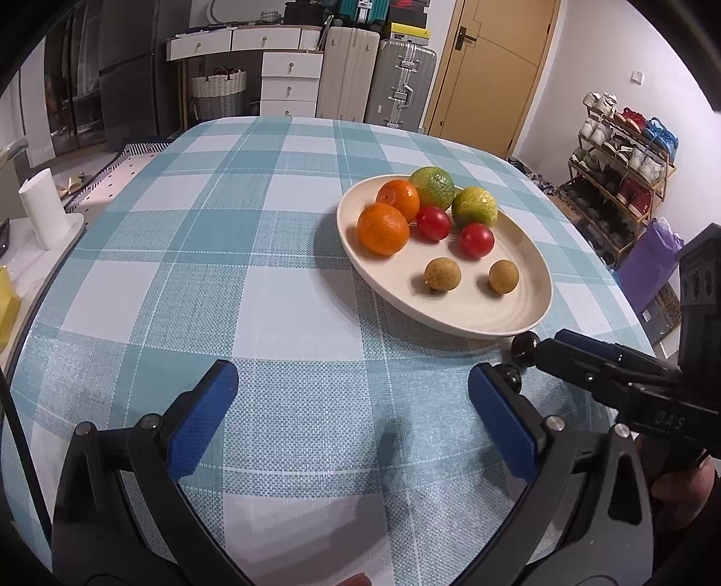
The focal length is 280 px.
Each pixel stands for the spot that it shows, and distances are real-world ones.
The point at 552,427 and the point at 411,444 sit about 99 mm from each other.
The distance from the camera to the point at 271,130 is 440 mm.
The point at 552,427 has a depth from the camera of 61 mm.
In camera coordinates, the point at 385,471 has a depth of 128 mm.
Measured from the camera, the closer of the point at 264,457 and the point at 406,419 is the point at 264,457.
The photo places the point at 411,444 at a depth of 141 mm.
The z-distance from the camera to the point at 502,415 is 83 mm.
Between the point at 271,130 and the point at 264,457, the distance is 501 mm.
